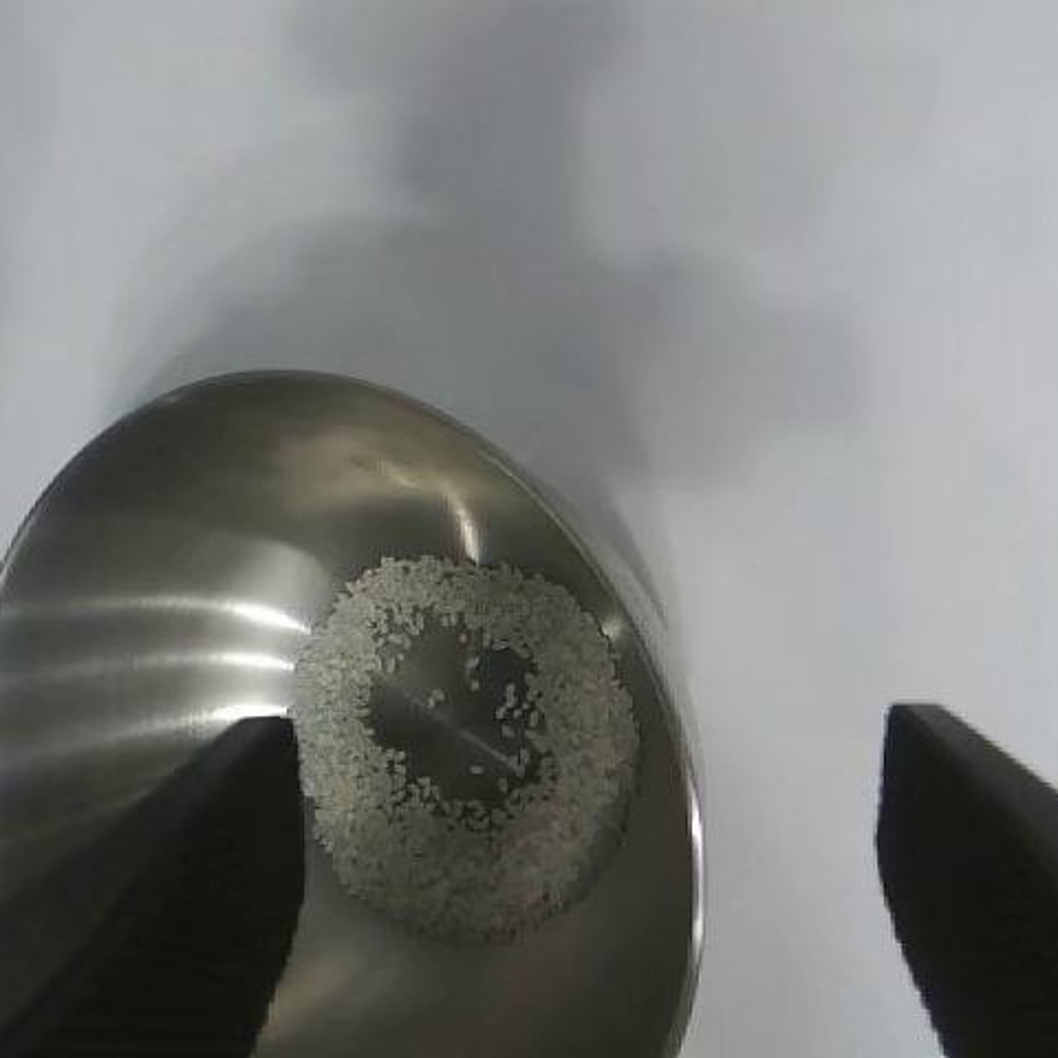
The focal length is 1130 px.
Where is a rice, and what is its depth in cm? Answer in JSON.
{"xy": [466, 869], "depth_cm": 33.2}
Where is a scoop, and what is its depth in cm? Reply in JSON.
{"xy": [168, 578], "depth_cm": 31.2}
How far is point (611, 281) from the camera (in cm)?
33.2
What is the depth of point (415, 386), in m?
0.352
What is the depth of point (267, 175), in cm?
37.3
